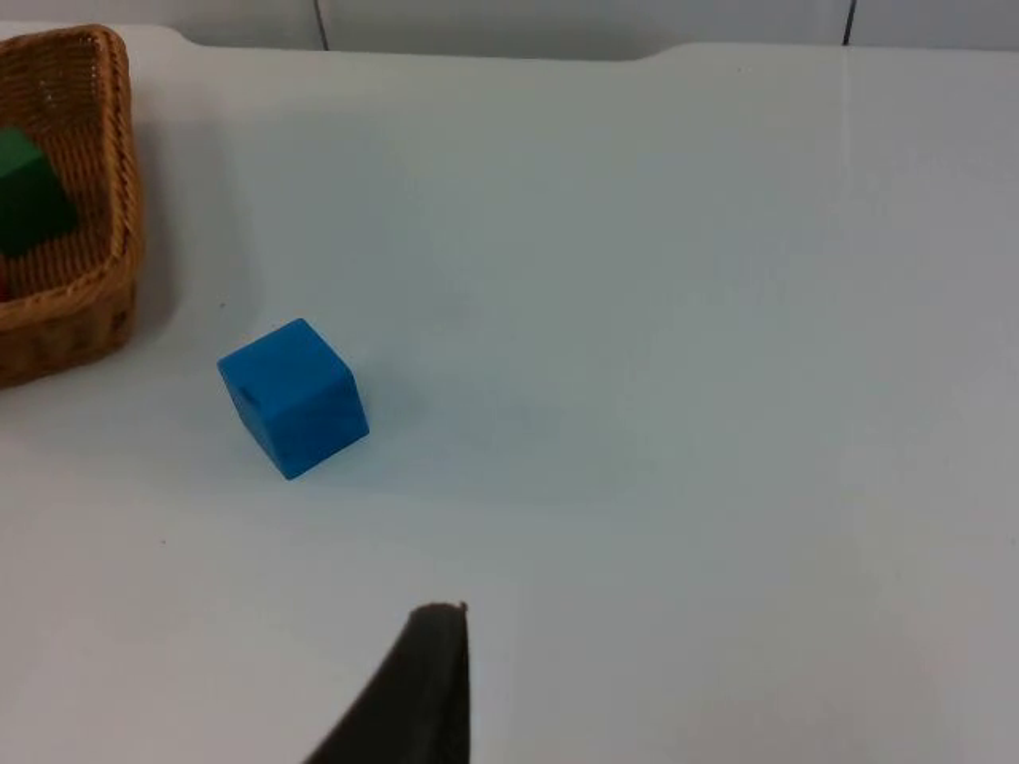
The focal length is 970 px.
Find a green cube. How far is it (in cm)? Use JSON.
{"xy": [37, 210], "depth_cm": 59.2}
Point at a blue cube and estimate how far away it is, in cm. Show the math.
Location: (292, 389)
Edges: (262, 338), (332, 454)
Apparent span = sqrt((332 - 262)^2 + (454 - 338)^2) = 135 px
Actual span: about 6.7 cm
Distance from the camera = focal length * actual span / apparent span = 970 * 6.7 / 135 = 48.1 cm
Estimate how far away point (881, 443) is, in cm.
47.5
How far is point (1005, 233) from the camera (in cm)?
56.4
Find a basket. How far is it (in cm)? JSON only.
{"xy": [66, 86], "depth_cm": 68.0}
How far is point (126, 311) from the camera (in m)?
0.536
